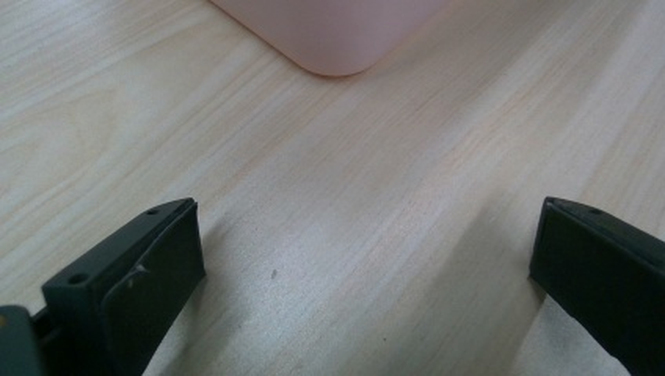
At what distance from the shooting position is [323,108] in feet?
0.395

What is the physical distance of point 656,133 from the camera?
4.60 inches

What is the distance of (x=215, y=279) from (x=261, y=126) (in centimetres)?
5.3

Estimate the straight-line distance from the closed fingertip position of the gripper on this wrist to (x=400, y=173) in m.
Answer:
0.017

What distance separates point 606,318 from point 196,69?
0.141 m

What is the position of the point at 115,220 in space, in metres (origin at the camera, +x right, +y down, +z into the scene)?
(-0.065, 0.010, 0.102)

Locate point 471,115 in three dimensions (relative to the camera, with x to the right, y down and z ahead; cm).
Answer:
(5.0, -2.6, 12.0)

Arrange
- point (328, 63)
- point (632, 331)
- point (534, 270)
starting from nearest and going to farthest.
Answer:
1. point (632, 331)
2. point (534, 270)
3. point (328, 63)

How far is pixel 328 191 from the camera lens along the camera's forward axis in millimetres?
107

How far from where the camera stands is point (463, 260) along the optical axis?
0.320 feet

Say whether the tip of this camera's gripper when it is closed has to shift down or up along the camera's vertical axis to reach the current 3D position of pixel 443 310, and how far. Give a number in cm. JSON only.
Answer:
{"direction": "down", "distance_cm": 2.7}

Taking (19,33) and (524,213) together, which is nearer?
(524,213)

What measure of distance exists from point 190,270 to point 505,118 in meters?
0.112

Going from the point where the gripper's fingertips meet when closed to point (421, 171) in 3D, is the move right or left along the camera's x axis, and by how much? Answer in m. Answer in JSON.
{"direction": "right", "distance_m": 0.019}

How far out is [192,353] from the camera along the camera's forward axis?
0.087m

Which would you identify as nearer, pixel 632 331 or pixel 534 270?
pixel 632 331

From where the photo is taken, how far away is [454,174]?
110 mm

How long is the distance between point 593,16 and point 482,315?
13.8cm

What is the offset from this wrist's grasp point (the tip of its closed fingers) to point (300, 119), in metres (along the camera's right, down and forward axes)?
(-0.021, -0.030, 0.006)

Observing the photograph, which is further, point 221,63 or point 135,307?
point 221,63

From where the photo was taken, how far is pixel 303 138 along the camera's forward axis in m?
0.115

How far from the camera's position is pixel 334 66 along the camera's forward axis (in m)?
0.119

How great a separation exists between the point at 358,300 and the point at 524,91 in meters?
0.098

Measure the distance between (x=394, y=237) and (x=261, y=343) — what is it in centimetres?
4.7

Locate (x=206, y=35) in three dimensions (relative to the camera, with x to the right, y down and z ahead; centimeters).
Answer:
(-5.0, -6.1, 13.6)

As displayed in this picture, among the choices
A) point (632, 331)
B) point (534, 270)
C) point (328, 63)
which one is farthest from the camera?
point (328, 63)

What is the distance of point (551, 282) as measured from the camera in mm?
83
